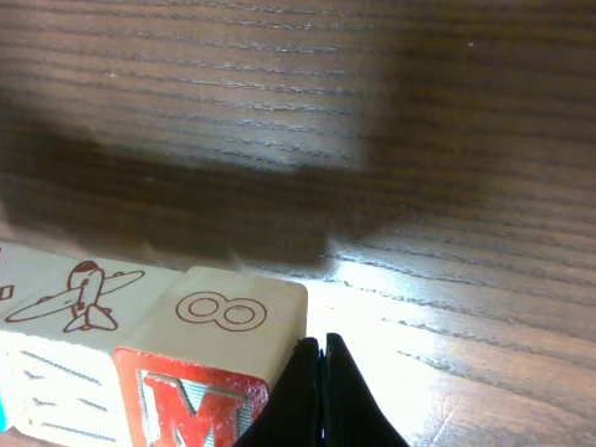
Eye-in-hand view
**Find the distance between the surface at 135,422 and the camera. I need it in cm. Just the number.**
8.1

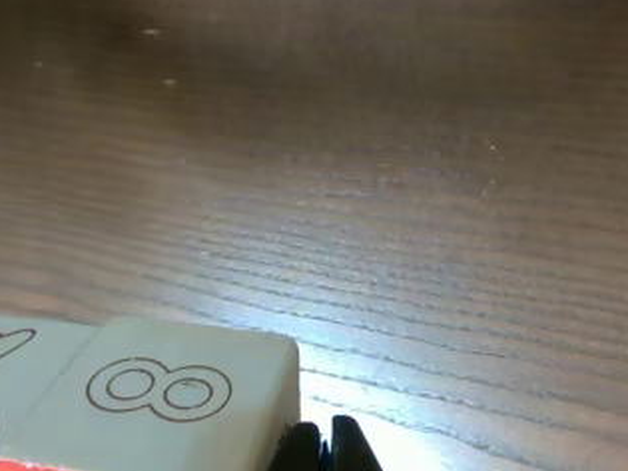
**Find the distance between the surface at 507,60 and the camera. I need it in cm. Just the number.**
18.8

